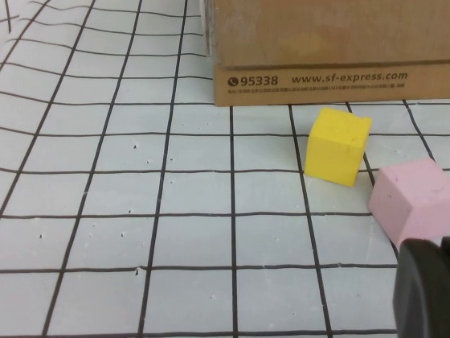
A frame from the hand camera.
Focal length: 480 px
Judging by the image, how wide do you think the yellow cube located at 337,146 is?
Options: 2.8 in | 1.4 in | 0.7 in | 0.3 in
1.4 in
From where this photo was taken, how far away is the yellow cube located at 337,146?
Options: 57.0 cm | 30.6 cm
30.6 cm
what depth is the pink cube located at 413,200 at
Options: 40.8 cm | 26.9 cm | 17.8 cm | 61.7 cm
26.9 cm
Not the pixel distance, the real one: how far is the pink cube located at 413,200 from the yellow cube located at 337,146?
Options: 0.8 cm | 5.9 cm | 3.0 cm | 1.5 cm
5.9 cm
